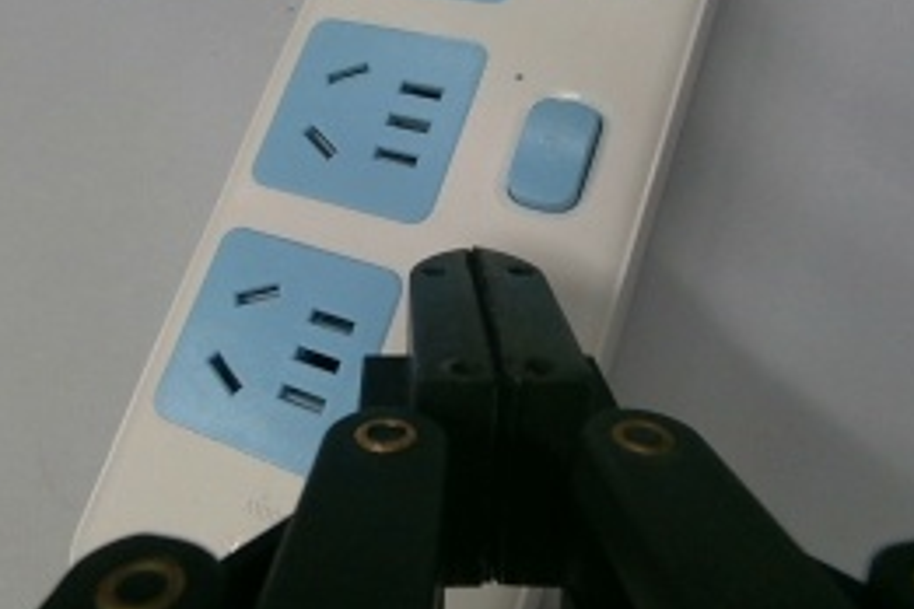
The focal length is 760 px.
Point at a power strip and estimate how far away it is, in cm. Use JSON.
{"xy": [467, 120], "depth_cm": 12.5}
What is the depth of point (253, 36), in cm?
18.0
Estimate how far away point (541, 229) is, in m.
0.115
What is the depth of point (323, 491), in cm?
6.1
